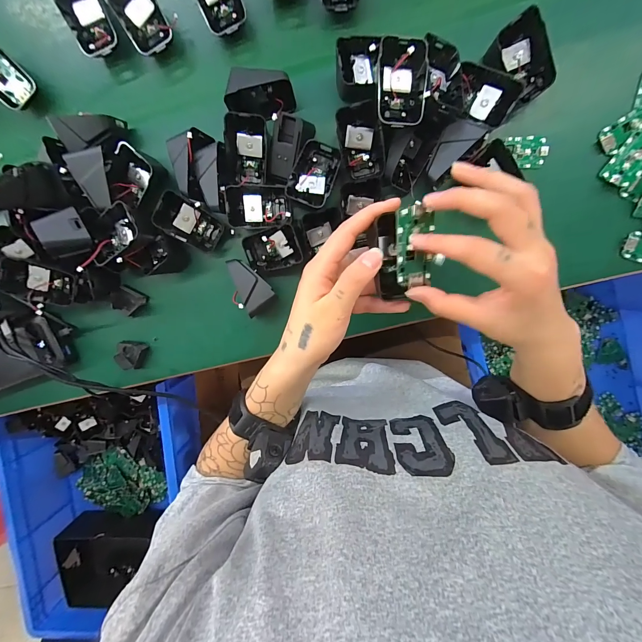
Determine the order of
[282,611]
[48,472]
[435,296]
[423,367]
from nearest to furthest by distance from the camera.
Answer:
[282,611]
[435,296]
[423,367]
[48,472]

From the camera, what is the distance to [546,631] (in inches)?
5.32

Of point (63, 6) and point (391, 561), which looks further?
point (63, 6)

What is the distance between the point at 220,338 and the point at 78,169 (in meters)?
0.232

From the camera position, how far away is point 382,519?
0.639ft

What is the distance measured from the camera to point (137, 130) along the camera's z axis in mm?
365

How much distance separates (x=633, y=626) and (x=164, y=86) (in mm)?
576

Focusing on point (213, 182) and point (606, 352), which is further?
point (606, 352)

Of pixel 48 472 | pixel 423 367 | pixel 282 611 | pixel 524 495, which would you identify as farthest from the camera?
pixel 48 472

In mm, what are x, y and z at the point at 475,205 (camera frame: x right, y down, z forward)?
(104, -78, 211)

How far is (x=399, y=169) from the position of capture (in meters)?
0.339

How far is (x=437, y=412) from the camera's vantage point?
0.917 ft

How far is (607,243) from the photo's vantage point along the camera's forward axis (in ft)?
1.142

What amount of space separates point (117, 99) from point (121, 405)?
54.8 centimetres

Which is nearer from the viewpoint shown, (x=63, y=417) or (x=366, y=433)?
(x=366, y=433)

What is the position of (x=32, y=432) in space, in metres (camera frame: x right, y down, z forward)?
(-0.657, 0.254, 0.709)

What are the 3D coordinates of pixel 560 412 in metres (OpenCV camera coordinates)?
(0.217, 0.083, 0.282)

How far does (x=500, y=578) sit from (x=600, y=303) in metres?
0.829

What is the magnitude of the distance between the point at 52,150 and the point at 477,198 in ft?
1.405

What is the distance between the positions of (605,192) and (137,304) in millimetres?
553

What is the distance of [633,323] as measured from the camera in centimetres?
68.2

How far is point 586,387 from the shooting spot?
0.280 m

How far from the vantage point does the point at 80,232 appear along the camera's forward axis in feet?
1.061
